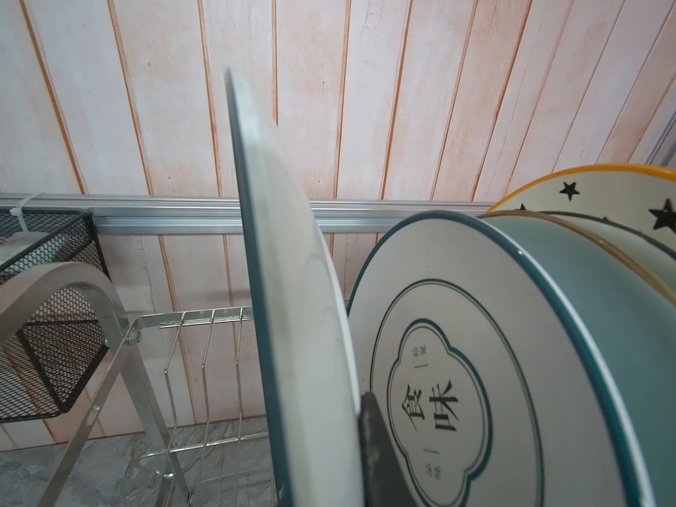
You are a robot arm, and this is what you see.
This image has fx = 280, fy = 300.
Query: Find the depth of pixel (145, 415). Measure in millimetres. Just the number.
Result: 262
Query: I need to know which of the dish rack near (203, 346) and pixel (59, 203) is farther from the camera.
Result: dish rack near (203, 346)
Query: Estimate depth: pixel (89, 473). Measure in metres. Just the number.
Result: 0.442
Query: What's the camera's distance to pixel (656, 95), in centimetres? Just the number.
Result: 38.1
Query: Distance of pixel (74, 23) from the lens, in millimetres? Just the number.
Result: 257
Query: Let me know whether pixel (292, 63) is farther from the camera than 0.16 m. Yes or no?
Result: Yes.
